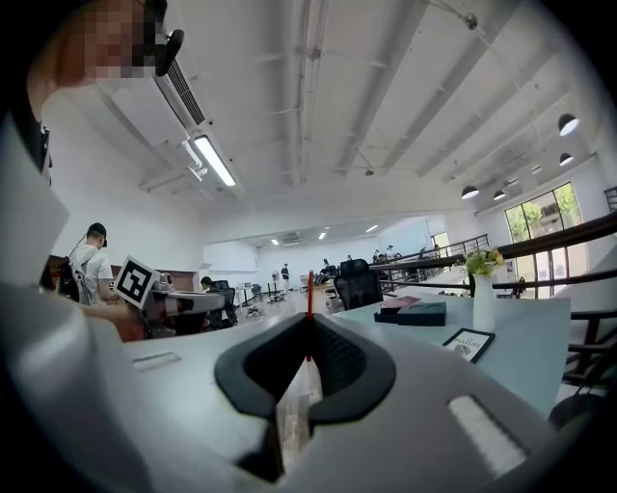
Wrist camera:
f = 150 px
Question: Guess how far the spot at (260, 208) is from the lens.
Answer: 12.1 ft

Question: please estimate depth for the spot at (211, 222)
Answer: 11.5 ft

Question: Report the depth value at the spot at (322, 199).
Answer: 12.8 ft

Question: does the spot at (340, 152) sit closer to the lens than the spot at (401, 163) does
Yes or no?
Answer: yes

